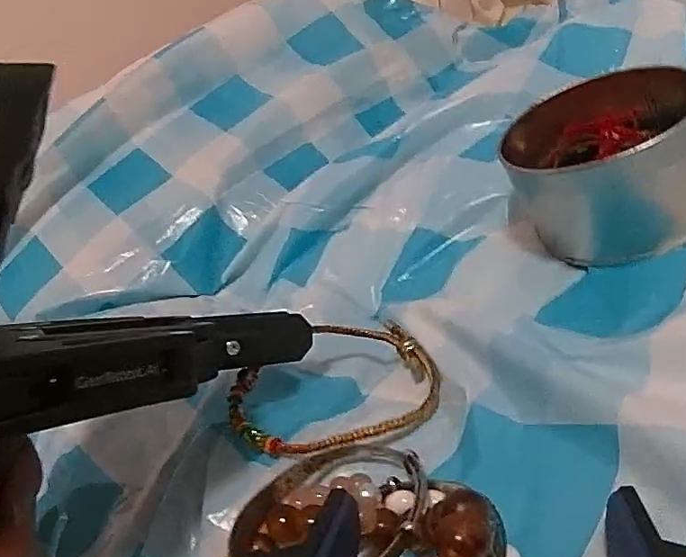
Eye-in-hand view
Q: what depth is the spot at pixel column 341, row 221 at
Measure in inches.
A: 13.7 inches or so.
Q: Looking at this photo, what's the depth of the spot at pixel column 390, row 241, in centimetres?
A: About 30.4 centimetres from the camera.
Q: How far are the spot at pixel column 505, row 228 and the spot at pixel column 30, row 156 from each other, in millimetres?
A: It's about 217 millimetres.
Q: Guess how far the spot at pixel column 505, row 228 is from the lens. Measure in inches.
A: About 10.5 inches from the camera.
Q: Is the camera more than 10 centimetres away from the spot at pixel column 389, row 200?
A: yes
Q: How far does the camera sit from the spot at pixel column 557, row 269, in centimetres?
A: It's 22.2 centimetres away.
